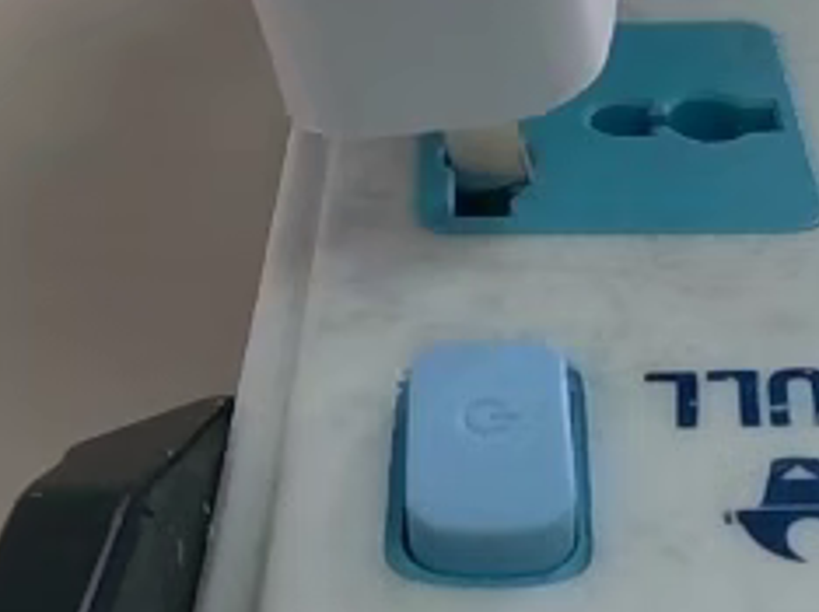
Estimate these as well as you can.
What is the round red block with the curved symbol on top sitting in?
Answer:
The block with the curved symbol is light blue and rectangular with rounded corners, not round and red, and it sits in a teal-edged recess.
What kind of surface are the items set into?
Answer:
A whitish, marbled board
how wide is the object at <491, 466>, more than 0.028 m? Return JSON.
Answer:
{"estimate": false}
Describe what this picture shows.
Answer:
A whitish marbled board holds a light blue rounded block in a recess and a teal panel with shaped cutouts, with dark blue printing at the right, a pale rounded part reaching in from the top, and a black object at the lower left.
